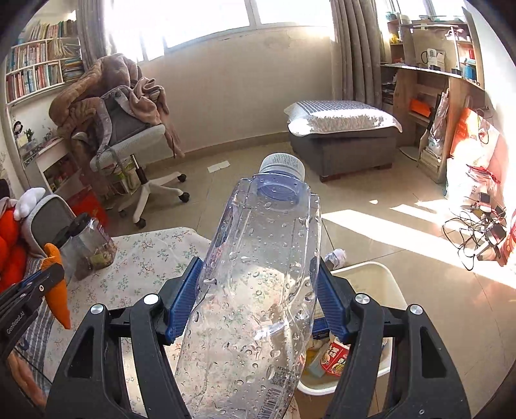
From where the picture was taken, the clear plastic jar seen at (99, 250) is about 0.447 metres away.
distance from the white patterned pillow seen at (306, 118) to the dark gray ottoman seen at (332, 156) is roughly 0.241 metres
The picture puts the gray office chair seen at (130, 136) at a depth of 0.857 metres.
